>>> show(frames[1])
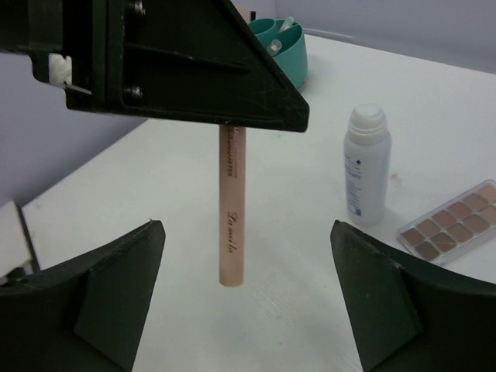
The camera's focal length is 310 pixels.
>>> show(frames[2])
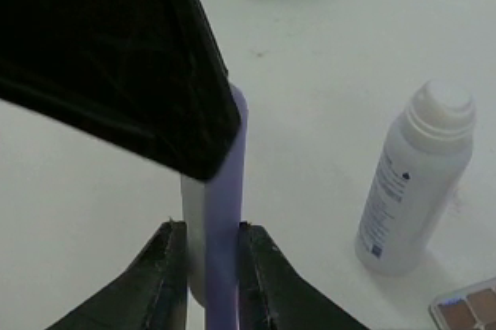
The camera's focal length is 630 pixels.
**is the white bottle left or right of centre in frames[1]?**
right

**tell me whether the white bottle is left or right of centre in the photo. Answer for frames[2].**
right

